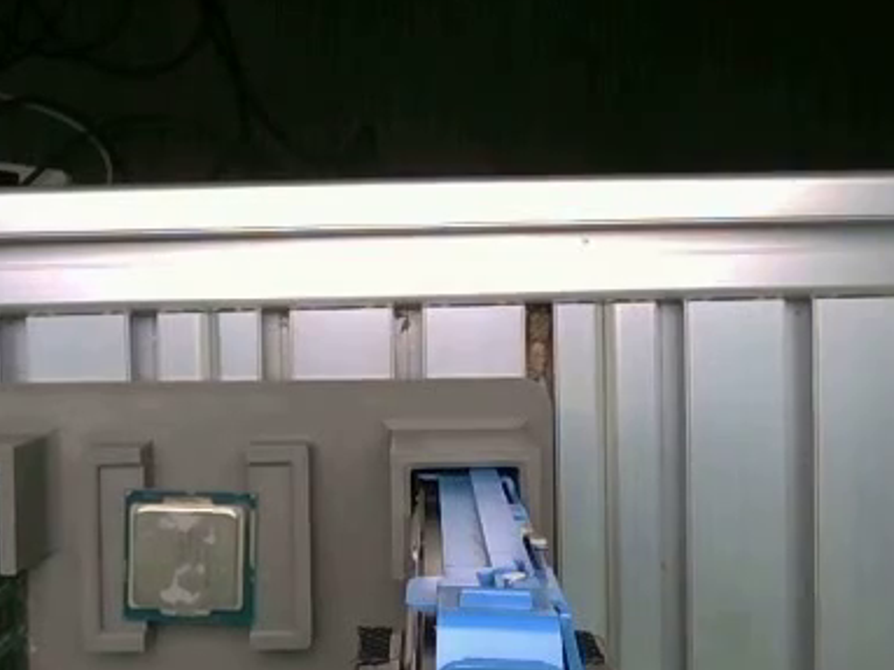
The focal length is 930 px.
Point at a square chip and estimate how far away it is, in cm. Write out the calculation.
Location: (185, 538)
Endpoints: (127, 555), (248, 555)
Size in pixels = 248 - 127 = 121 px
True size: about 3.4 cm
Depth = focal length * true size / size in pixels = 930 * 3.4 / 121 = 26.1 cm
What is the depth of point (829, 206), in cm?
28.1
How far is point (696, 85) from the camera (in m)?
1.11
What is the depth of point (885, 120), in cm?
111.3
